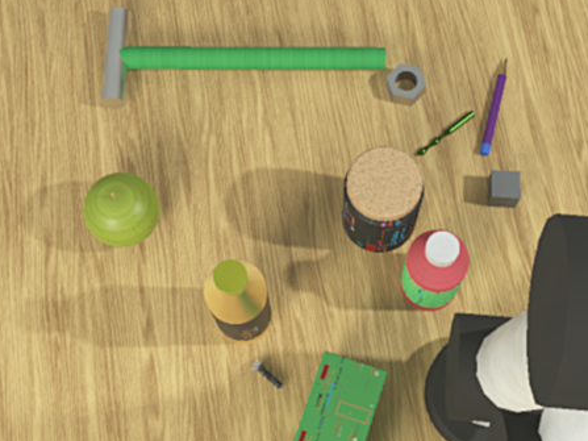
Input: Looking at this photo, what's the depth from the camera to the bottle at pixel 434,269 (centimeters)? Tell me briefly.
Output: It's roughly 87.3 centimetres from the lens.
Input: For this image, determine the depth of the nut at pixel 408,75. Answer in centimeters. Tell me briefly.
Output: 104.5 centimetres from the camera.
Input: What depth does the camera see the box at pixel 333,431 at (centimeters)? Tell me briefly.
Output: 86.0 centimetres.
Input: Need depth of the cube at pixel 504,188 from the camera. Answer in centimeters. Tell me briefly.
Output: It's about 97.7 centimetres away.
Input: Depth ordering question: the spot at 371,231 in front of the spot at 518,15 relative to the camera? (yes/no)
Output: yes
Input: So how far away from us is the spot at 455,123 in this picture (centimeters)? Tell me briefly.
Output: Roughly 102.8 centimetres from the viewpoint.
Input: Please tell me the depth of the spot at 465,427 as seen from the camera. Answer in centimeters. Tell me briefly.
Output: About 89.5 centimetres from the camera.
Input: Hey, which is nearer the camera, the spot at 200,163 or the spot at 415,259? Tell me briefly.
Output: the spot at 415,259
